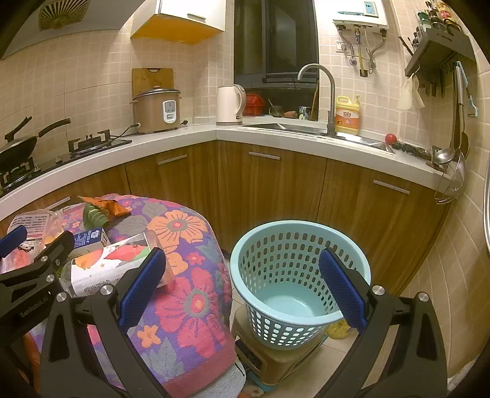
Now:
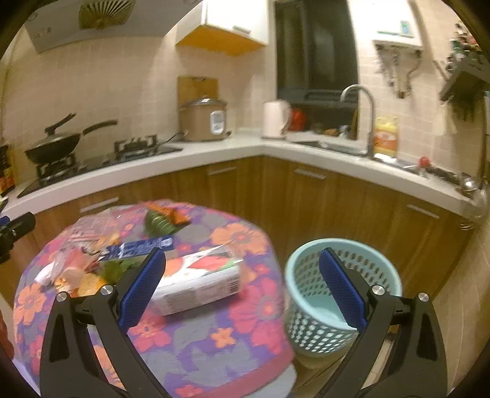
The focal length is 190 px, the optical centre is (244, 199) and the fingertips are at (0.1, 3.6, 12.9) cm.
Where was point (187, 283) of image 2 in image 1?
[102, 275]
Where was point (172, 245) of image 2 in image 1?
[100, 236]
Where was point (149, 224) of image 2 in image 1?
[87, 218]
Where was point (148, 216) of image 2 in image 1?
[86, 209]
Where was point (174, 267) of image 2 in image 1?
[94, 259]
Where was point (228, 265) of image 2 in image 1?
[143, 254]
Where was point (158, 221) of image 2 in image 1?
[92, 214]
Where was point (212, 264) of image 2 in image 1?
[127, 253]
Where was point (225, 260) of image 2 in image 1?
[141, 248]
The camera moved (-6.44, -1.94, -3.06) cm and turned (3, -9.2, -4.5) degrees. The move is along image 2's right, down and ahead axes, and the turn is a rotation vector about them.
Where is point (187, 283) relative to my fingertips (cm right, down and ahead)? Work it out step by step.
Match in image 1: (102, 275)
Lens distortion: too large to triangulate
Estimated depth ≈ 19.4 cm
Right of the camera ≈ -6.5 cm
Down from the camera ≈ 9.7 cm
Offset = (right, down, depth) - fingertips = (-6.5, 9.7, 19.4) - (0.1, 3.6, 12.9) = (-6.6, 6.1, 6.5) cm
Between the fingers? no
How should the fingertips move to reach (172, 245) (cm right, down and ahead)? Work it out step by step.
Match in image 1: (100, 236)
Lens distortion: too large to triangulate
Estimated depth ≈ 25.9 cm
Right of the camera ≈ -10.5 cm
Down from the camera ≈ 6.8 cm
Offset = (right, down, depth) - fingertips = (-10.5, 6.8, 25.9) - (0.1, 3.6, 12.9) = (-10.6, 3.2, 13.0) cm
Between the fingers? no
